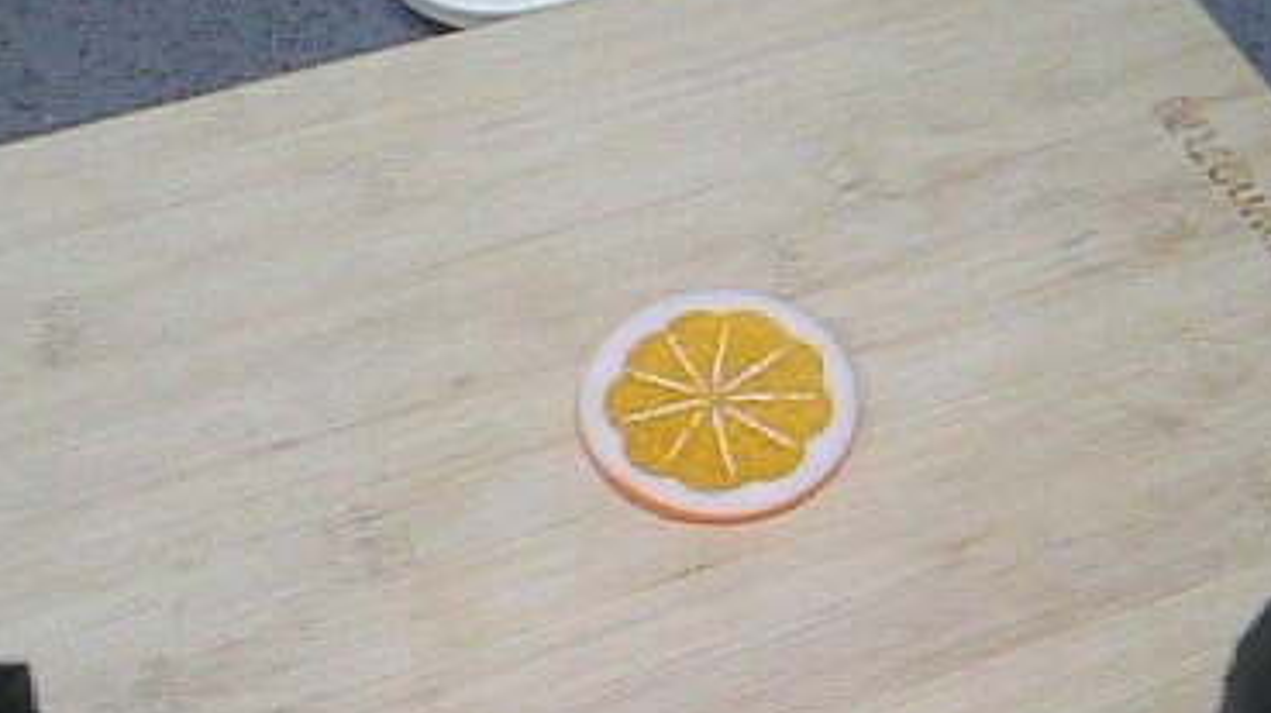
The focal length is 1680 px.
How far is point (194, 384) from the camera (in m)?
0.353
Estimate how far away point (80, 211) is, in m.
0.382
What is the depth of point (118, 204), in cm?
38.4
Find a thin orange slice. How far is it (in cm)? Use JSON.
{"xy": [721, 408], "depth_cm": 34.5}
